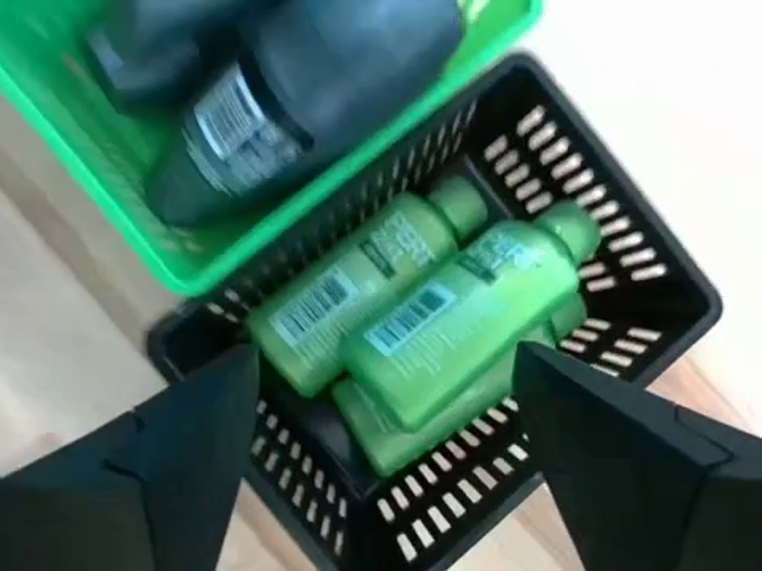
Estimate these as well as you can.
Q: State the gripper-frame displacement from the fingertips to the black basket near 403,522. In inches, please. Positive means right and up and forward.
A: [+0.3, -3.4, +1.8]
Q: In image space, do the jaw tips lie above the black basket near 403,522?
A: yes
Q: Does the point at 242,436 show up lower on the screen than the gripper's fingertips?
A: yes
